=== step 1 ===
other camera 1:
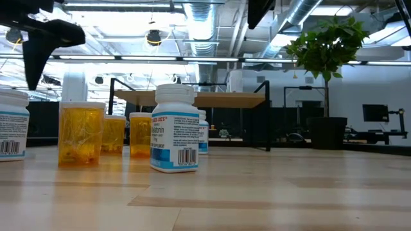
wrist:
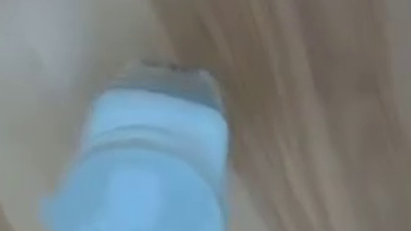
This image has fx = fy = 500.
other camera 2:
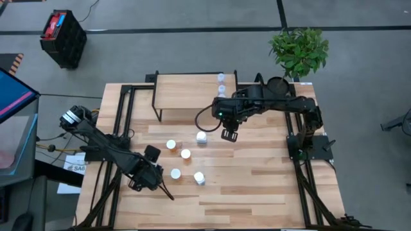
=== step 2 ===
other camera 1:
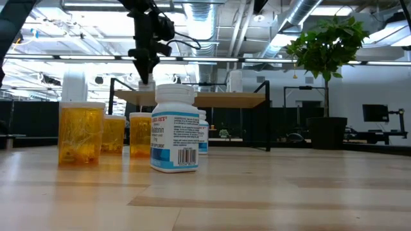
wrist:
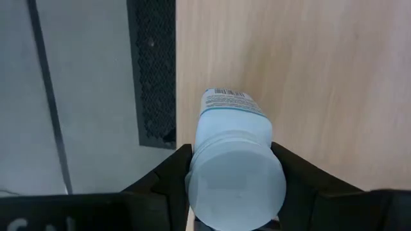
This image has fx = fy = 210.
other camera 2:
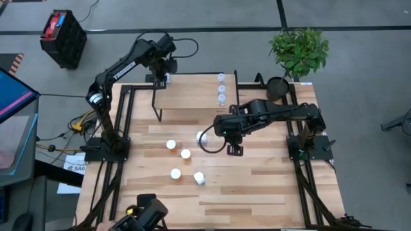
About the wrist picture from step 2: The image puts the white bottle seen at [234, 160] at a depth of 7 cm.
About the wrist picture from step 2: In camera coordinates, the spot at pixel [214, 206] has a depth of 8 cm.
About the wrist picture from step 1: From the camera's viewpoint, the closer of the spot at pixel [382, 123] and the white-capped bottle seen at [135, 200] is the white-capped bottle seen at [135, 200].
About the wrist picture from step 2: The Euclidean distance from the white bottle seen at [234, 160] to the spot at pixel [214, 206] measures 2 cm.
